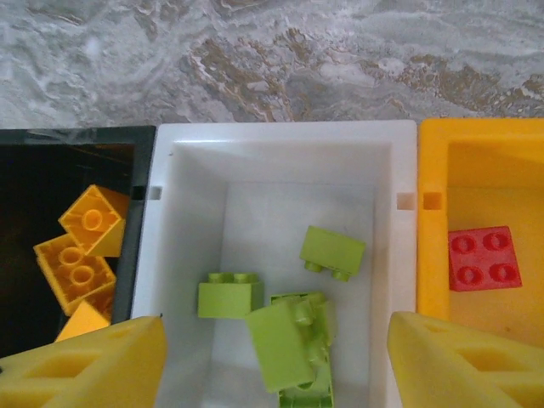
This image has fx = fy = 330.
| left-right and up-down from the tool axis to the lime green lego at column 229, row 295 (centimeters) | 2 left; 5 down |
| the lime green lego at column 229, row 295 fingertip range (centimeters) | 10 |
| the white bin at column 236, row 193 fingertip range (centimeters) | 14 |
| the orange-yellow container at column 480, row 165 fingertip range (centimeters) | 13 |
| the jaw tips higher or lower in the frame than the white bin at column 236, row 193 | lower |
